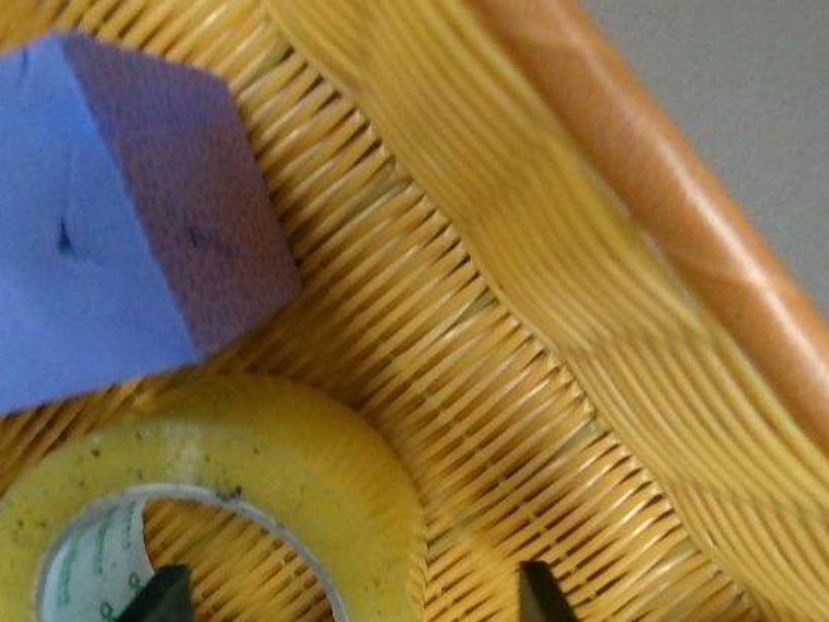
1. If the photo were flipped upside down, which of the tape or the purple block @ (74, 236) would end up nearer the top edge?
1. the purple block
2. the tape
2.
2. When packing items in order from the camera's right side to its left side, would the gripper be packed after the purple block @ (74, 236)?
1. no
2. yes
1.
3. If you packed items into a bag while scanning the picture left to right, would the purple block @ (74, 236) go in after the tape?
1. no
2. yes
1.
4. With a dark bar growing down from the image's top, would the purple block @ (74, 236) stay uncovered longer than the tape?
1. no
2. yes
1.
